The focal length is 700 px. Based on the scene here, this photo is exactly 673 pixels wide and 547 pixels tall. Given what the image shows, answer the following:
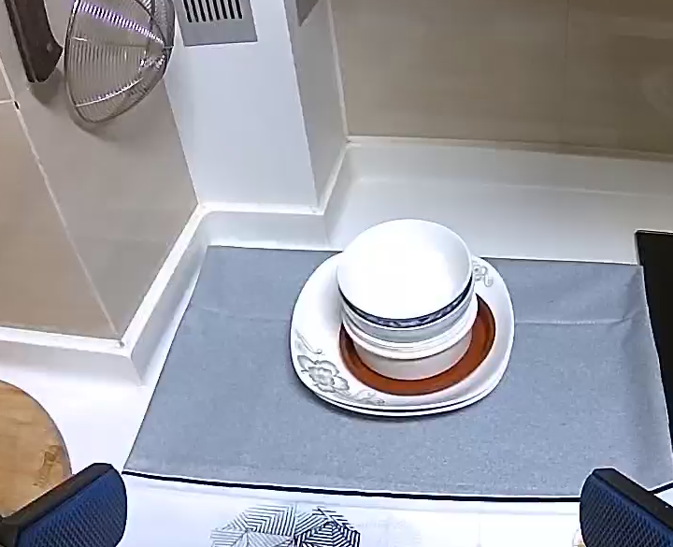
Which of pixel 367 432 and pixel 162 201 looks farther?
pixel 162 201

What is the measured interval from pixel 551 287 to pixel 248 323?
1.040ft

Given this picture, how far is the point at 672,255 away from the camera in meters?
0.726

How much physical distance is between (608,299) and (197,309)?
0.429 m

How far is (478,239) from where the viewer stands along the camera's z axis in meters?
0.783

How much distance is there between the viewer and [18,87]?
18.66 inches

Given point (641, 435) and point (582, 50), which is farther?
point (582, 50)

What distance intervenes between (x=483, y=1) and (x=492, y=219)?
254 mm

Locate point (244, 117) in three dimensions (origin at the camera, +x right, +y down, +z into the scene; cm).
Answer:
(-9.6, -16.3, 71.5)

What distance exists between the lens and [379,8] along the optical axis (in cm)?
74.4

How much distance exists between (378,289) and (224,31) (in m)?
0.292

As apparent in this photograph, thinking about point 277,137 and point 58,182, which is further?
point 277,137

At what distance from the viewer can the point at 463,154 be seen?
0.841 m

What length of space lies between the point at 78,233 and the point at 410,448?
0.342m

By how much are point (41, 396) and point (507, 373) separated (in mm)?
472

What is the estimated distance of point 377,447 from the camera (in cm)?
59.4

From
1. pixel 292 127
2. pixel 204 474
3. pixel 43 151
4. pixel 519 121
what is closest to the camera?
pixel 43 151

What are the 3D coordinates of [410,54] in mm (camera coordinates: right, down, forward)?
(84, -252, 776)

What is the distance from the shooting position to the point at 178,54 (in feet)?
2.209

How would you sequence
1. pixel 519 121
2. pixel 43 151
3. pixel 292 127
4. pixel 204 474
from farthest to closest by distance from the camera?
pixel 519 121 > pixel 292 127 > pixel 204 474 > pixel 43 151

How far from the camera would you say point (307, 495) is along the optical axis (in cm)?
56.6

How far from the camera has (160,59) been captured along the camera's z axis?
57.9 centimetres

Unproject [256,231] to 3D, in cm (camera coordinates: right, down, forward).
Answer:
(-9.1, -4.8, 79.9)
